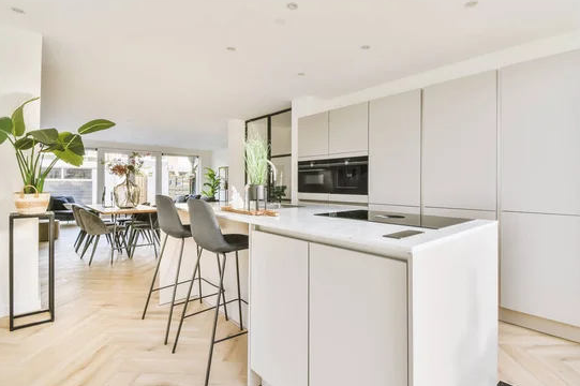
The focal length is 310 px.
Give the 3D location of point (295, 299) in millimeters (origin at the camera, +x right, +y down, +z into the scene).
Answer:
(26, 495, 1455)

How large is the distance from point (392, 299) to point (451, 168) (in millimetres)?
2121

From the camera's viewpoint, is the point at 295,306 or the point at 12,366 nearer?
the point at 295,306

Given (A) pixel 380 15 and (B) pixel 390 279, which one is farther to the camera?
(A) pixel 380 15

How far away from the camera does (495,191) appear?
8.34ft

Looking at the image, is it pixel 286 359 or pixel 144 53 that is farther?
pixel 144 53

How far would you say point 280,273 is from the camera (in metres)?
1.53

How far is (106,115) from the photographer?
5.75 m

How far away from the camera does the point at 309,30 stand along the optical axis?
8.25ft

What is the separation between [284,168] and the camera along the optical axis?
16.8ft

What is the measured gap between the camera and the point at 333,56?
9.95ft

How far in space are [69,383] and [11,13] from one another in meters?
2.58

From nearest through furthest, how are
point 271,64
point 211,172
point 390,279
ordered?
point 390,279 → point 271,64 → point 211,172

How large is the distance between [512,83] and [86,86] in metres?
4.69

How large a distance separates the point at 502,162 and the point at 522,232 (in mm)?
568

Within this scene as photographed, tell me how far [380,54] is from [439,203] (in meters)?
1.52

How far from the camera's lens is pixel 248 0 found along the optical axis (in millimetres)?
2110

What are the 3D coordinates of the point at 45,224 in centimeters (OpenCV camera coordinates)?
(-436, 56, 565)

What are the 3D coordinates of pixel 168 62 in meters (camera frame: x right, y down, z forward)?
(-1.24, -1.34, 3.22)

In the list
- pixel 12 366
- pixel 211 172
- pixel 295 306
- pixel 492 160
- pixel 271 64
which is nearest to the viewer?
pixel 295 306

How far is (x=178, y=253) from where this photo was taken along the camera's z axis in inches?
116

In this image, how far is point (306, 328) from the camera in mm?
1403

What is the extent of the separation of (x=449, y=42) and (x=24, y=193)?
3.68 metres
